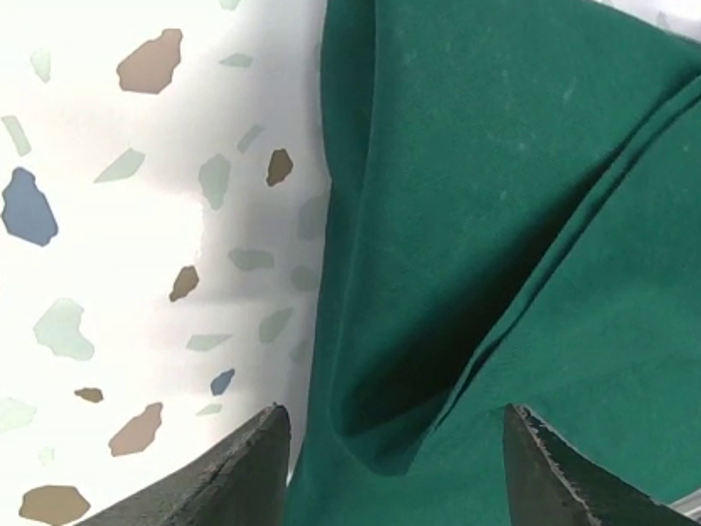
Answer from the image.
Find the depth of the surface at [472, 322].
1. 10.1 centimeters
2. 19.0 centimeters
2
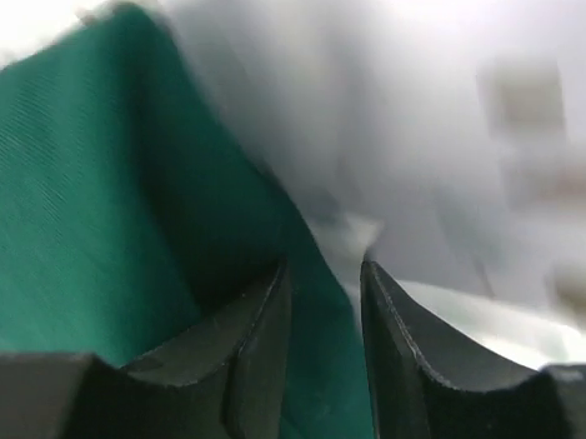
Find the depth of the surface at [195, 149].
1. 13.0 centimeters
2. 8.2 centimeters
1
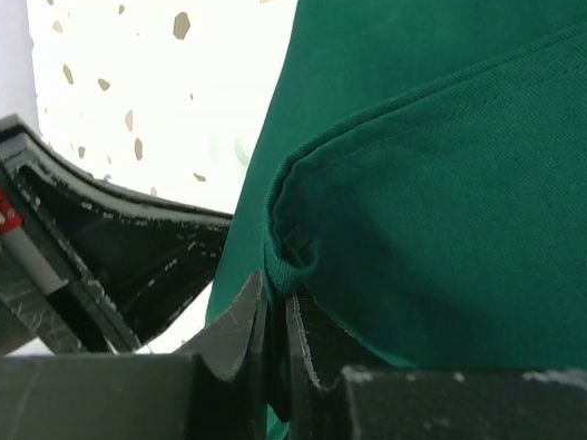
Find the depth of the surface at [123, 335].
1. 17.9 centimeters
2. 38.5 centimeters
1
